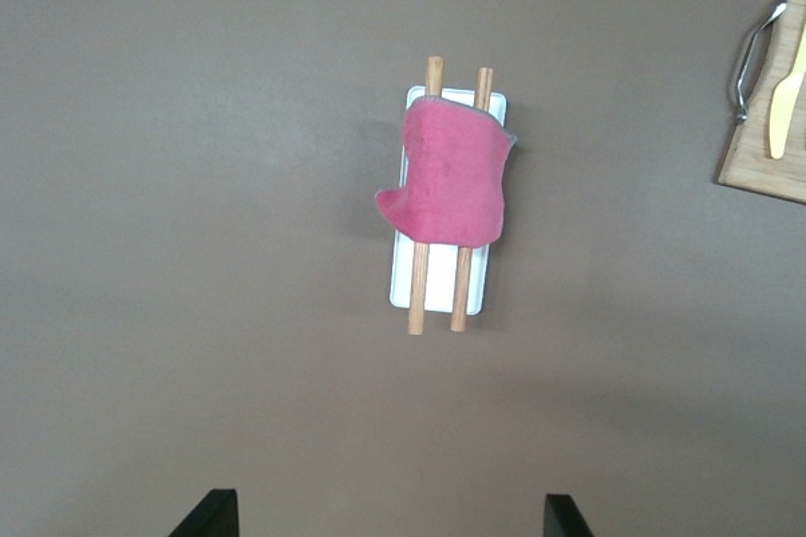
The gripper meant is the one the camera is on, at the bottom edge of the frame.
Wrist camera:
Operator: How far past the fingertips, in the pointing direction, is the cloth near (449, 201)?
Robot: 30.7 centimeters
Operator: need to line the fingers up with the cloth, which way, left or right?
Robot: right
